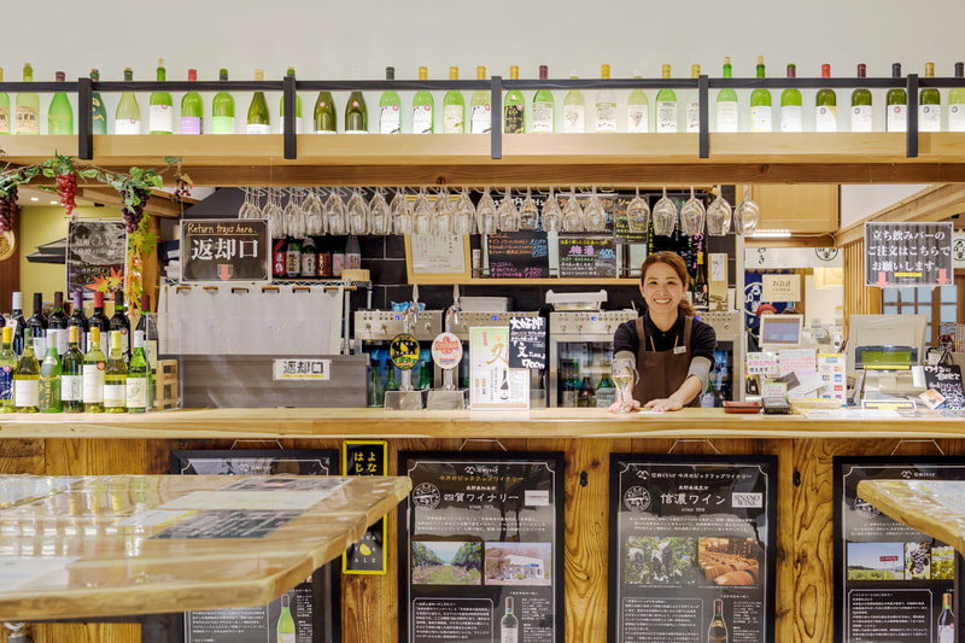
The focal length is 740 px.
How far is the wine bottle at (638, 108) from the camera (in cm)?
325.4
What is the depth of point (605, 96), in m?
3.143
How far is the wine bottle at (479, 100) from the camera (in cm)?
323.4
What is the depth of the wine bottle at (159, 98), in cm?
326.6
